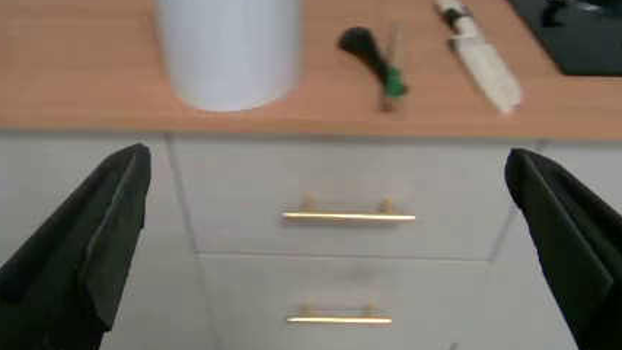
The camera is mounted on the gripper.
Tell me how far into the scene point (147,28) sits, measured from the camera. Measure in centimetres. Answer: Approximately 58.5 centimetres
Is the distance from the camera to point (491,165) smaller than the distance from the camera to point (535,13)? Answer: Yes
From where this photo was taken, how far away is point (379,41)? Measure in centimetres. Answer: Approximately 56.6 centimetres
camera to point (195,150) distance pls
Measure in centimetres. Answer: Approximately 48.7 centimetres
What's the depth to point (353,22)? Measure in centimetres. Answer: Approximately 60.2 centimetres
